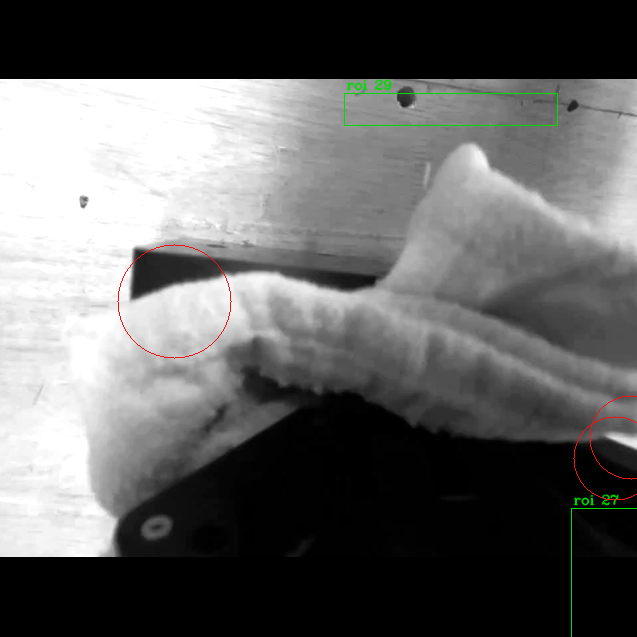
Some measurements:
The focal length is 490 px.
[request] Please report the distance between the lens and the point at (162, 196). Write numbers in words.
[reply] Two hundred thirty-nine millimetres.
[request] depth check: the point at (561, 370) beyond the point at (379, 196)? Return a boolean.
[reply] False
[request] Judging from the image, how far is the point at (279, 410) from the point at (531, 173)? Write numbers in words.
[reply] Two hundred twenty millimetres.
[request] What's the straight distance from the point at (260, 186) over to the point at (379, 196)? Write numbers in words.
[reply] Sixty-two millimetres.
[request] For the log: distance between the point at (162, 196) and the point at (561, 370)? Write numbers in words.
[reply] Two hundred two millimetres.
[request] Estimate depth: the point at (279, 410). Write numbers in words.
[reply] One hundred ten millimetres.
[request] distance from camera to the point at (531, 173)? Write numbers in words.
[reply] Two hundred sixty-five millimetres.
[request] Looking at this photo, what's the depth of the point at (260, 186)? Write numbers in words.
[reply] Two hundred forty-five millimetres.
